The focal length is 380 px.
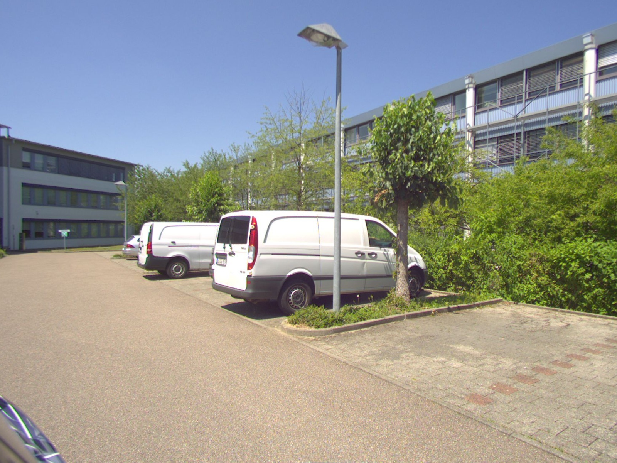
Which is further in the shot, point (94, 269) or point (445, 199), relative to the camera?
point (94, 269)

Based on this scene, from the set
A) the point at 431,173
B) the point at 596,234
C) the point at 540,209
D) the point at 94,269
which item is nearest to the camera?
the point at 431,173

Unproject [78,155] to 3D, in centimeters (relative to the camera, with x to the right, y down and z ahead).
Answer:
(-2441, -785, 4206)

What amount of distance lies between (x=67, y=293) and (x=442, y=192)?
31.6 feet

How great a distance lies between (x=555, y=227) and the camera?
7874mm

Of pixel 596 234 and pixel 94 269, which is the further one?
pixel 94 269

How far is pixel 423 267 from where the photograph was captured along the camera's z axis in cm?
884

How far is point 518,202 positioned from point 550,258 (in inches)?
103

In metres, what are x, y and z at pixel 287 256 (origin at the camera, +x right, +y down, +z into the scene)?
(-0.35, 0.43, 6.76)

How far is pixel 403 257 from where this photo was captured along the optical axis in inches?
273

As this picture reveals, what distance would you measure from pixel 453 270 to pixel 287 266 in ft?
15.8

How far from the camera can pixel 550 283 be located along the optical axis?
7537 mm

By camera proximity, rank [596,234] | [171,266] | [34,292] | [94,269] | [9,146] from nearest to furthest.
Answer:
[596,234] < [34,292] < [171,266] < [94,269] < [9,146]

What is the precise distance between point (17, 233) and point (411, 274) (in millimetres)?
40895

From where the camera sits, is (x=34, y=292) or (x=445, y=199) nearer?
(x=445, y=199)

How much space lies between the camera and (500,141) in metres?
20.4

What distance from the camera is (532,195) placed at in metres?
9.54

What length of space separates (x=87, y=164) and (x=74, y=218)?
20.0 feet

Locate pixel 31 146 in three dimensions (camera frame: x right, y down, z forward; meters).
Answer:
(-26.02, -7.78, 37.51)

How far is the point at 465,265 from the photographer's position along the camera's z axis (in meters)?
8.98

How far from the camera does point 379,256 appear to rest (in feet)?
26.4

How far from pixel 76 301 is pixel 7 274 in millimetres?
9917

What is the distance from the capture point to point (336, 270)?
7347 mm
